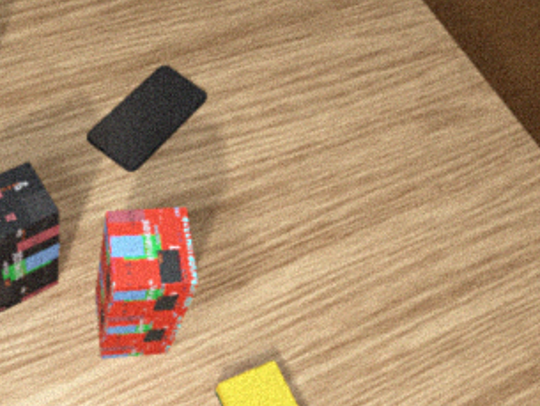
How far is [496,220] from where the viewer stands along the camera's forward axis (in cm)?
99.3

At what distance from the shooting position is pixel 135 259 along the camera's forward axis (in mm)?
634

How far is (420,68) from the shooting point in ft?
3.586

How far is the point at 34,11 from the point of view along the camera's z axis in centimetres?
97.8

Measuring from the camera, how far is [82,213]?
85.1 centimetres

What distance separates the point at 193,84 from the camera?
972 mm

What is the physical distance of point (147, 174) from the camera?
2.948ft

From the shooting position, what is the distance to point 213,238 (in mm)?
879
